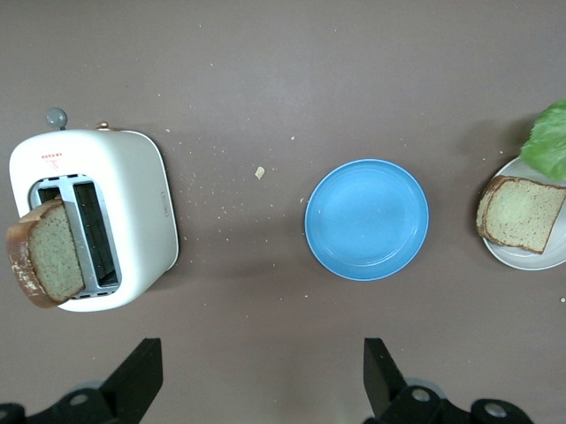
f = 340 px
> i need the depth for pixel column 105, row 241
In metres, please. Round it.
around 0.43 metres
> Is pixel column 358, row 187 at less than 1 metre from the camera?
yes
